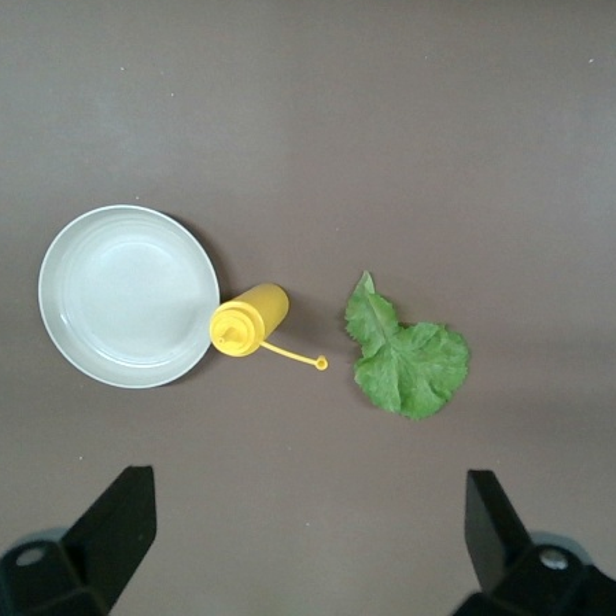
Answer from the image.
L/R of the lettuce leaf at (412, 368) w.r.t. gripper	right
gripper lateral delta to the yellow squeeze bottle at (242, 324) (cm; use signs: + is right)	-7.5
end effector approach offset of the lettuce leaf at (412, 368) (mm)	404
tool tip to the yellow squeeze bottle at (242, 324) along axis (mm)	275
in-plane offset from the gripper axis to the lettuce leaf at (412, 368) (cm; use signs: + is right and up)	[8.1, -7.3]
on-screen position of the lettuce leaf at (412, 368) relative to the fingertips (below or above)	above
